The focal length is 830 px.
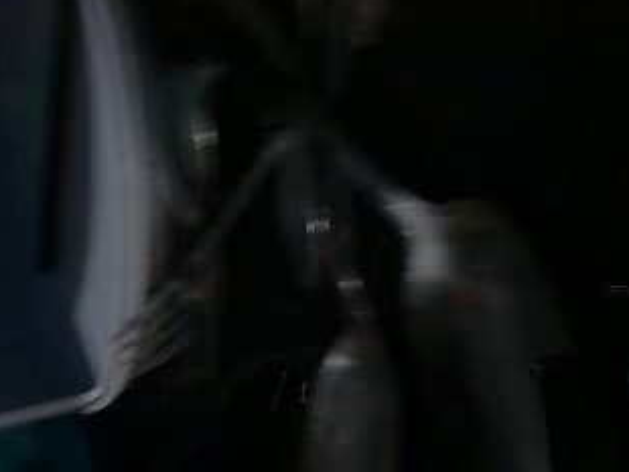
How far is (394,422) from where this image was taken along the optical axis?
0.657ft

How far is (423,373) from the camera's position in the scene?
0.191 m

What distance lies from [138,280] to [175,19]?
108mm

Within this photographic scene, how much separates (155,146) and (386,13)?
0.443 feet

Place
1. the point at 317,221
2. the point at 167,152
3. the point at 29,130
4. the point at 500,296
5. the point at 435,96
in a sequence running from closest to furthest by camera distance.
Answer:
the point at 500,296, the point at 435,96, the point at 317,221, the point at 167,152, the point at 29,130

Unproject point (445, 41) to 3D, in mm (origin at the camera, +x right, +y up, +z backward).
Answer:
(29, 42, -182)

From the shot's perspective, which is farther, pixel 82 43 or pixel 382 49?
pixel 82 43

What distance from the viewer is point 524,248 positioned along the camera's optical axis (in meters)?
0.163

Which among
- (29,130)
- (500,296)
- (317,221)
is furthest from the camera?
(29,130)

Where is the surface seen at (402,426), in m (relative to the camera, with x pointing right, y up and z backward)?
(0.022, -0.047, -0.201)

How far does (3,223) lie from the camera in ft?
1.212

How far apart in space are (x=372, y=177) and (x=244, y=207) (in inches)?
2.81

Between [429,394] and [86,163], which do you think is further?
[86,163]

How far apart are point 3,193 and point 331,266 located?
19.7 cm

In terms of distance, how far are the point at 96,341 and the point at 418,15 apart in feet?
0.763

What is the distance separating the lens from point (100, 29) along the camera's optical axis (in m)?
0.310

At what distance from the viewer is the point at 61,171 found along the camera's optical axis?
1.179 feet

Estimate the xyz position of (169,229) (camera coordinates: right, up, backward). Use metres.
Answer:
(-0.055, 0.002, -0.318)

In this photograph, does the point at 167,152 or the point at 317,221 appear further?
the point at 167,152

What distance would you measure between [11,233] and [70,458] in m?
0.129

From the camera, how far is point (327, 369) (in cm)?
21.1

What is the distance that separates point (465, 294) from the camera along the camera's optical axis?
0.548 ft

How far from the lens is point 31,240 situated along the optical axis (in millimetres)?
378
